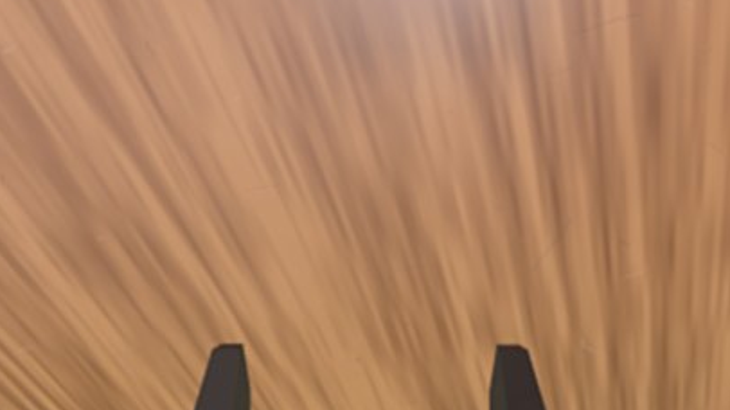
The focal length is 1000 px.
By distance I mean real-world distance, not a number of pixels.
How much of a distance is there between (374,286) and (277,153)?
63mm

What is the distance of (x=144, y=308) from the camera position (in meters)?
0.31

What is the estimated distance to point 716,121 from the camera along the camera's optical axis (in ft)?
0.79

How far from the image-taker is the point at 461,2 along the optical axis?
8.44 inches

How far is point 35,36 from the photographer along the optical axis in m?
0.22

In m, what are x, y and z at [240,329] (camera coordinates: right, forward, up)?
(-0.039, 0.315, -0.039)

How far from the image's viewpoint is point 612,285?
295 millimetres

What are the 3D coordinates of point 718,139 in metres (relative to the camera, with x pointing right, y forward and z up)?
(0.087, 0.246, 0.016)

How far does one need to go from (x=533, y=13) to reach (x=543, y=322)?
0.406 ft

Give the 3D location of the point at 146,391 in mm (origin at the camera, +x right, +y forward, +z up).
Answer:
(-75, 345, -64)

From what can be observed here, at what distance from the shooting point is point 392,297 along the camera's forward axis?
301mm

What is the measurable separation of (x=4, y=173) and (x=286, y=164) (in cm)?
7.3

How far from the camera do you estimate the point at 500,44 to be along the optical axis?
0.22 meters

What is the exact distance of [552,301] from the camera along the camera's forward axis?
0.989 ft

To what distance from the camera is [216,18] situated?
218mm
